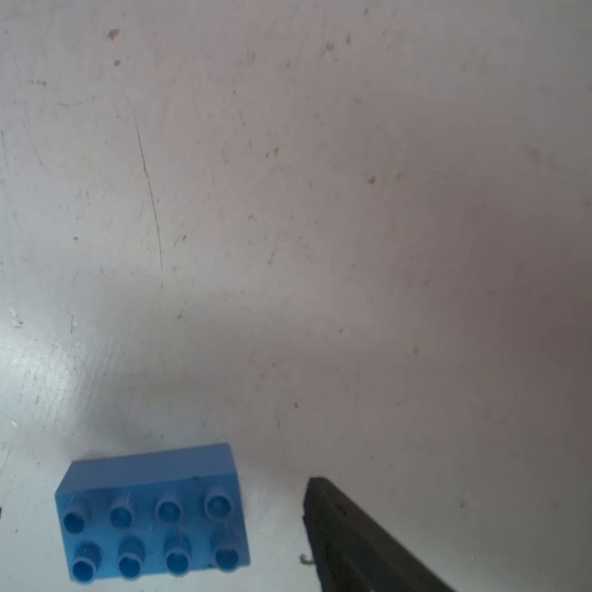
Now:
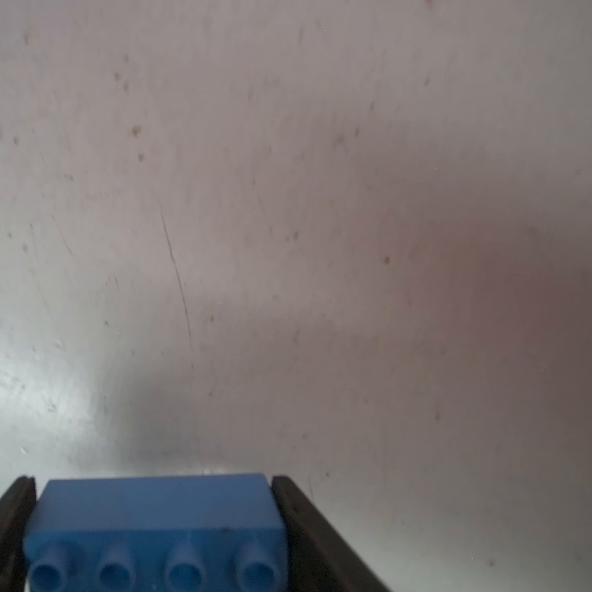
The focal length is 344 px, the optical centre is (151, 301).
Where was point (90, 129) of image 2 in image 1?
[64, 32]
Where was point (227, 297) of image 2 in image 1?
[201, 215]
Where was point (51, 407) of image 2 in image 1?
[18, 323]
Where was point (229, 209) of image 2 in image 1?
[208, 120]
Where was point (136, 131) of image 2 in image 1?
[112, 34]
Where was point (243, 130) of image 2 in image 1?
[226, 34]
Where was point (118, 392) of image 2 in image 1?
[86, 310]
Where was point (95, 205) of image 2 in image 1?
[68, 113]
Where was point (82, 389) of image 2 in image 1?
[49, 306]
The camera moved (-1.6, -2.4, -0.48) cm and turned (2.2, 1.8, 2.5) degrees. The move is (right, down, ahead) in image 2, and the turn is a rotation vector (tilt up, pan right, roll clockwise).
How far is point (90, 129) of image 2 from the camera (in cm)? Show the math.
Same point in image 1: (64, 32)
Lens distortion: small, but non-square pixels can throw off triangulation
Depth ≈ 13.3 cm
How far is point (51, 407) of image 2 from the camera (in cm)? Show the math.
Same point in image 1: (18, 323)
Lens distortion: small, but non-square pixels can throw off triangulation
Depth ≈ 13.8 cm
